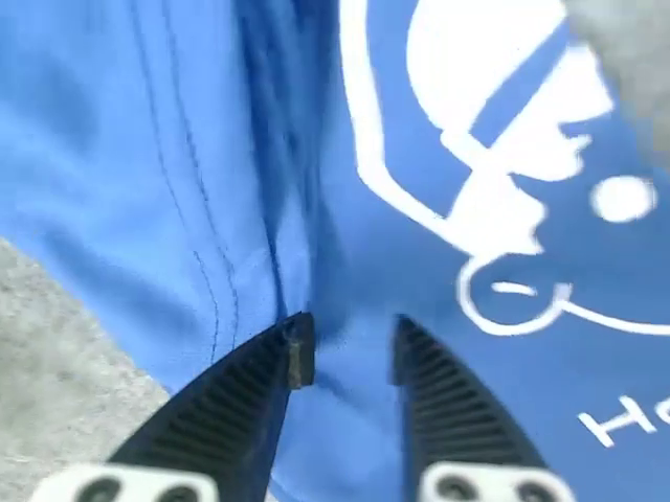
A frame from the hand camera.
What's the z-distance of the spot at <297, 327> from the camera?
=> 12.3 cm.
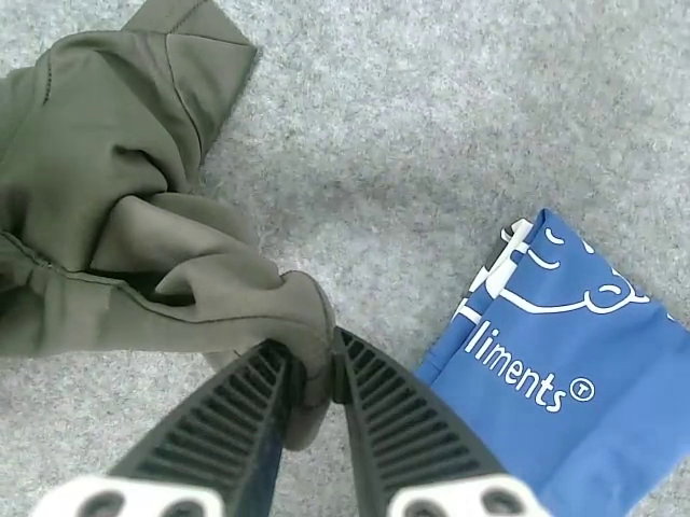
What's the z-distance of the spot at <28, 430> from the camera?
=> 26.0 cm.
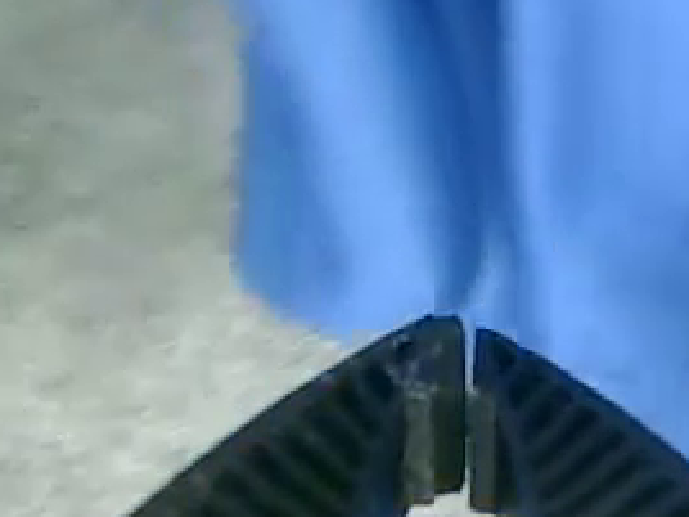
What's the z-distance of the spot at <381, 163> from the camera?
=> 17.7 cm.
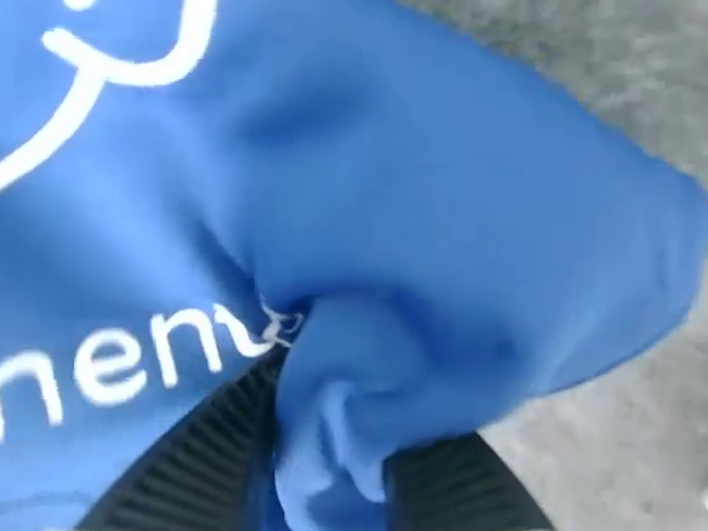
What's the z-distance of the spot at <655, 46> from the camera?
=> 9.2 cm.
